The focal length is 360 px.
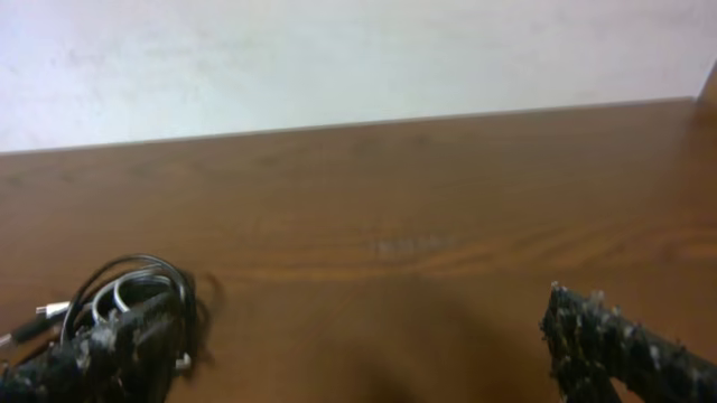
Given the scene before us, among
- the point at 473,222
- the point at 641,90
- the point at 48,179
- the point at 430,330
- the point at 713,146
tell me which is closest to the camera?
the point at 430,330

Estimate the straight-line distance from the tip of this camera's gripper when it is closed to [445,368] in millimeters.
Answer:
183

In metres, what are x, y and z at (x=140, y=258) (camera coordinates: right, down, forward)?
(-0.216, 0.059, 0.363)

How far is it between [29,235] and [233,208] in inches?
9.36

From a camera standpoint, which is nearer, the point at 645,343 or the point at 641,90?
the point at 645,343

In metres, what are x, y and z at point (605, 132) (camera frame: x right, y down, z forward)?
(0.354, -0.095, 0.509)

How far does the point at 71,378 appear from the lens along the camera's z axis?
0.06m

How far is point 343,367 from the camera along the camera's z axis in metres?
0.25

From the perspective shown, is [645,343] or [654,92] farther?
[654,92]

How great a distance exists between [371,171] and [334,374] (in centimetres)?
27.3

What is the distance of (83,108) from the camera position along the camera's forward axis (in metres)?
0.58

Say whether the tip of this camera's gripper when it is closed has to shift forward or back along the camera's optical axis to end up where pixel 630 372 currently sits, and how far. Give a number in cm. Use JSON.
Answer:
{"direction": "back", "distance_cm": 3.0}

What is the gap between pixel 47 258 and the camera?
0.38 meters

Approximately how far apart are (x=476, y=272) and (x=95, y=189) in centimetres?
50.0

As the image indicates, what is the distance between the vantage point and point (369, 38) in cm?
52.6

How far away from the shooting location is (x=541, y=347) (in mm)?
253

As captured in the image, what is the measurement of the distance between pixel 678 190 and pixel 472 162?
21.6 centimetres

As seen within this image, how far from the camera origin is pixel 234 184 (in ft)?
1.56

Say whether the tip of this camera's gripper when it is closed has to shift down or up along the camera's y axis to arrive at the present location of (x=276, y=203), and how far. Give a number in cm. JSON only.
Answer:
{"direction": "up", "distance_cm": 3.1}

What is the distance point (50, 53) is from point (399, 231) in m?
0.58

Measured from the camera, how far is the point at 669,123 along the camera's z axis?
0.52 meters

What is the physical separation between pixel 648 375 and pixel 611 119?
1.982 feet

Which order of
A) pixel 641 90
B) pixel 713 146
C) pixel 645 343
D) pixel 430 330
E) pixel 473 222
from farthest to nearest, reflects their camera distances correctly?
pixel 641 90 > pixel 713 146 > pixel 473 222 > pixel 430 330 > pixel 645 343

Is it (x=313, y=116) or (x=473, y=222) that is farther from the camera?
(x=313, y=116)

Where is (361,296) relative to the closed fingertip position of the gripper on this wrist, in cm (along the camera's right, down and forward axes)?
(0.5, 4.6, 21.1)

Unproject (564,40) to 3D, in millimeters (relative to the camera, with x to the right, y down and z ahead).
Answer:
(307, -234, 530)

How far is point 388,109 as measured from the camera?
1.921 feet
